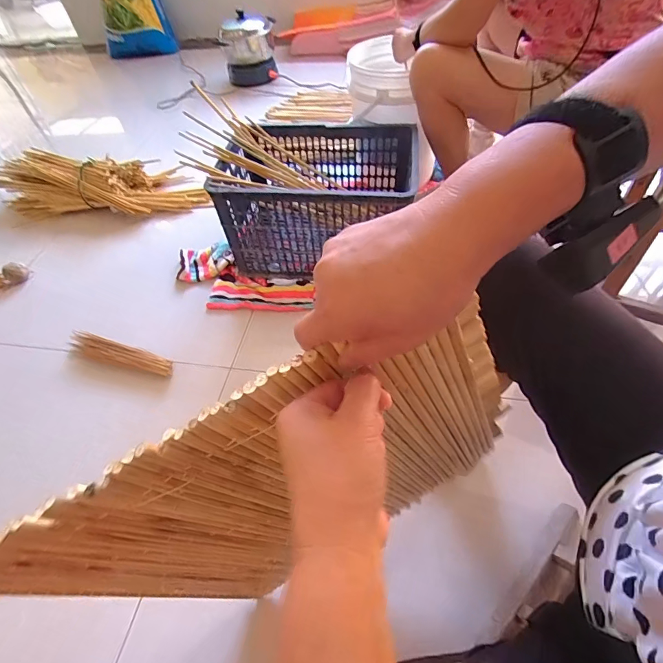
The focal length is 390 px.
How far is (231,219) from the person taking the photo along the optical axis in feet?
3.125

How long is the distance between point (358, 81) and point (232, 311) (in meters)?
0.698

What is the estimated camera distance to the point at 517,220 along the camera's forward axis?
0.631 feet

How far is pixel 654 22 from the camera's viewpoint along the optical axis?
799 mm

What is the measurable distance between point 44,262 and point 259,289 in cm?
71.2

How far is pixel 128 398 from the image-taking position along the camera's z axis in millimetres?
900

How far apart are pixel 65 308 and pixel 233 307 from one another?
48.4 centimetres

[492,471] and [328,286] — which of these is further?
[492,471]

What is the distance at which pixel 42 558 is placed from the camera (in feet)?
1.043

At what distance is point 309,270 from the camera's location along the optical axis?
106.3cm

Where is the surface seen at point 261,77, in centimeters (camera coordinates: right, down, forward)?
(-33.9, -122.2, 186.3)

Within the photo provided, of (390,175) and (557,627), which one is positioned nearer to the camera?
(557,627)

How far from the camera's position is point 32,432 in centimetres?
90.0

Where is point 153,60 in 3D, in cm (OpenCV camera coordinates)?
(-103.2, -157.1, 224.8)

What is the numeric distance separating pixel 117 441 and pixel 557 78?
47.97 inches

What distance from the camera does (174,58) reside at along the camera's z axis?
2.150 meters

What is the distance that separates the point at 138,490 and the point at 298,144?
3.297ft

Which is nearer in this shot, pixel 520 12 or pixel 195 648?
pixel 195 648

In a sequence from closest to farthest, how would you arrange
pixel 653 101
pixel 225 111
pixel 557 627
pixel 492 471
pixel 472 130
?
pixel 653 101, pixel 557 627, pixel 492 471, pixel 225 111, pixel 472 130

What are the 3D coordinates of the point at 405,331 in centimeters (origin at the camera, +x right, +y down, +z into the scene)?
(4.0, 0.0, 20.8)

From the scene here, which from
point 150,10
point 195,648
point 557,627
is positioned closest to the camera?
point 557,627

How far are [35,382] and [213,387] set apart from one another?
0.485m

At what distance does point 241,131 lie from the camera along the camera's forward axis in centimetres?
100.7
